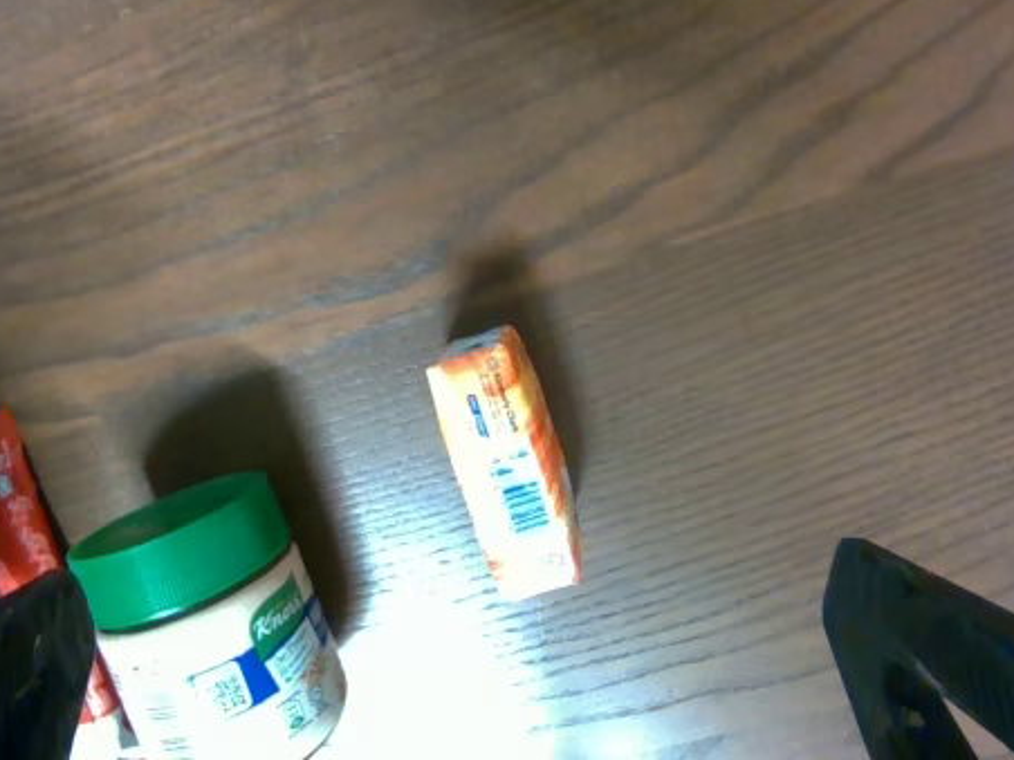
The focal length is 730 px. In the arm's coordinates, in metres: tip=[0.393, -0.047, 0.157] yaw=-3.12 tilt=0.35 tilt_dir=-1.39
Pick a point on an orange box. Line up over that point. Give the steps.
Orange box: at (508, 465)
Going straight down, the gripper lands at: (465, 445)
Error right in the picture ≈ 0.012 m
Error up in the picture ≈ -0.005 m
Picture right, in the arm's axes = (cos(yaw), sin(yaw)) = (cos(-3.12), sin(-3.12)) = (-1.000, -0.022)
Picture up, in the arm's axes = (-sin(yaw), cos(yaw)) = (0.022, -1.000)
Move = error right * picture right + error up * picture up = 0.012 * (-1.000, -0.022) + (-0.005) * (0.022, -1.000) = (-0.012, 0.005) m
New position = tip + move = (0.393, -0.047) + (-0.012, 0.005) = (0.381, -0.042) m
Length of the move = sqrt((-0.012)^2 + 0.005^2) = 0.013 m
Lined up before moving (within 0.02 m)? 0.013 < 0.02, so yes
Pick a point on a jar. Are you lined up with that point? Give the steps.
Jar: at (214, 637)
Going straight down, the gripper lands at: (465, 445)
Error right in the picture ≈ -0.071 m
Error up in the picture ≈ -0.056 m
Picture right, in the arm's axes = (cos(yaw), sin(yaw)) = (cos(-3.12), sin(-3.12)) = (-1.000, -0.022)
Picture up, in the arm's axes = (-sin(yaw), cos(yaw)) = (0.022, -1.000)
Move = error right * picture right + error up * picture up = -0.071 * (-1.000, -0.022) + (-0.056) * (0.022, -1.000) = (0.070, 0.058) m
New position = tip + move = (0.393, -0.047) + (0.070, 0.058) = (0.463, 0.011) m
Length of the move = sqrt(0.070^2 + 0.058^2) = 0.091 m
Lined up (within 0.02 m)? 0.091 >= 0.02, so no
